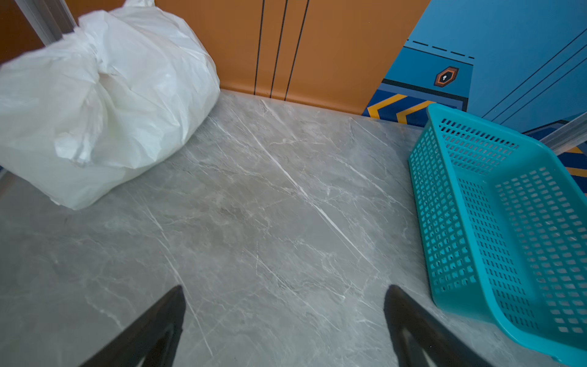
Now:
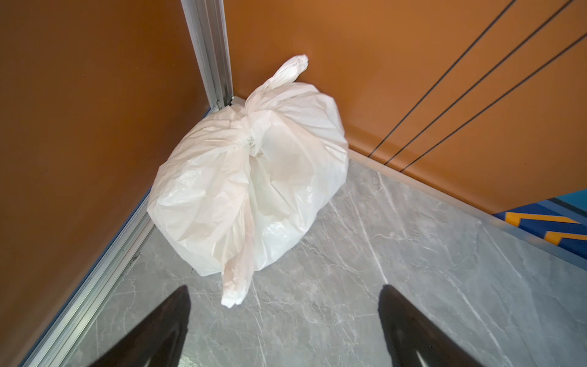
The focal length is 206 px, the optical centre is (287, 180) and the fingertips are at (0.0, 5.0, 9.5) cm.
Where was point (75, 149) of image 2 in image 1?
out of view
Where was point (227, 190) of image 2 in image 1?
[63, 83]
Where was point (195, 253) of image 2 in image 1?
[31, 151]
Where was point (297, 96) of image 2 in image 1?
[140, 12]
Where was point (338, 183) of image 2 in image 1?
[205, 83]
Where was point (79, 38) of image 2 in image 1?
out of view
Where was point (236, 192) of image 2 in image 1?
[76, 85]
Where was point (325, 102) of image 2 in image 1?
[174, 20]
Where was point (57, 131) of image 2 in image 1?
out of view
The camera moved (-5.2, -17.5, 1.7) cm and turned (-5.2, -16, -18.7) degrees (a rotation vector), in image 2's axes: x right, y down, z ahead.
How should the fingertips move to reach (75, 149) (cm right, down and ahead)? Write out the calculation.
Match in image 1: out of view, so can't triangulate
Depth by eye: about 21.1 cm
Right of the camera: about -21.7 cm
Down from the camera: about -3.0 cm
From the fingertips = (right, down, depth) - fingertips = (-21.7, -3.0, 21.1) - (0.0, 5.0, 9.5) = (-21.7, -8.0, 11.6) cm
Between the fingers? no
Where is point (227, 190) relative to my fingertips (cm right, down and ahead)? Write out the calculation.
Match in image 1: (63, 83)
Lens distortion: small
With the camera's turn undone = (63, 83) rotated by (5.2, 16, 18.7) degrees = (189, 32)
Parallax in y = 32 - 190 = -158 px
Pixels from centre = 32 - 180 = -148 px
Depth = (focal length * move down - pixels from centre * move ahead) / parallax = (206 * (-17.5) - (-148) * 1.7) / (-158) = (-3605 - (-251.6)) / (-158) = -3353.4 / (-158) = 21.2 cm
Right of the camera = (x - centre x) * depth / focal length = (227 - 287) * 21.2 / 206 = -6.2 cm
Down from the camera = (y - centre y) * depth / focal length = (190 - 180) * 21.2 / 206 = 1.0 cm
From the fingertips = (right, down, depth) - fingertips = (-6.2, 1.0, 21.2) - (0.0, 5.0, 9.5) = (-6.2, -4.0, 11.7) cm
Between the fingers? no
